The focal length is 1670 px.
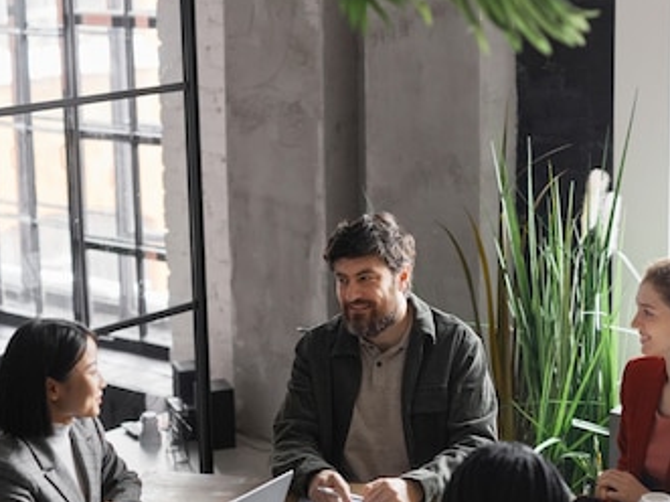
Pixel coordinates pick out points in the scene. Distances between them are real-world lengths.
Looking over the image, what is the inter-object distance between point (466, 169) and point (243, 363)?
1235 mm

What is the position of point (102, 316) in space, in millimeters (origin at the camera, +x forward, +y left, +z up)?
(4835, 671, -190)

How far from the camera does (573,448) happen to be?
466 centimetres

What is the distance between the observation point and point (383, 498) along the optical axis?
3.47m

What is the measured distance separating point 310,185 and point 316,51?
0.44 meters

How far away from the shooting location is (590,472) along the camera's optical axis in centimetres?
456

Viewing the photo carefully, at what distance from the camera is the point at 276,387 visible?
567 cm

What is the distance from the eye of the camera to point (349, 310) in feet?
12.5

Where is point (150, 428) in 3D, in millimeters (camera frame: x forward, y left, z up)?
(5024, 552, -531)

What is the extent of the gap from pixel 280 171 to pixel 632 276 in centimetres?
129

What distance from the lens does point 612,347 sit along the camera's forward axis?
14.9 ft

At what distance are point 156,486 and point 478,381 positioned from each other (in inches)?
30.4

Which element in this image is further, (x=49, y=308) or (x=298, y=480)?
(x=49, y=308)

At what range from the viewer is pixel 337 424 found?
3.89 metres

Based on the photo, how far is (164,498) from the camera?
371cm

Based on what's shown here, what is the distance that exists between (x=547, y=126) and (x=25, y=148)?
1573mm

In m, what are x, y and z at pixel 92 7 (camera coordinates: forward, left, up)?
(5.16, 0.75, 0.75)

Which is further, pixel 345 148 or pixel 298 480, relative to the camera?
pixel 345 148

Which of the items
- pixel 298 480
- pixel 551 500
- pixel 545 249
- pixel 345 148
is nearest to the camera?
pixel 551 500

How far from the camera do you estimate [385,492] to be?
3472 millimetres

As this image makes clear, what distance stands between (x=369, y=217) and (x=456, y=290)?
1.34 metres

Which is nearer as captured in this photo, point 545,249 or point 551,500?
point 551,500

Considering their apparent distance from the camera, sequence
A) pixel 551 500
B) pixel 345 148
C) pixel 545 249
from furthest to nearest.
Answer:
pixel 345 148
pixel 545 249
pixel 551 500
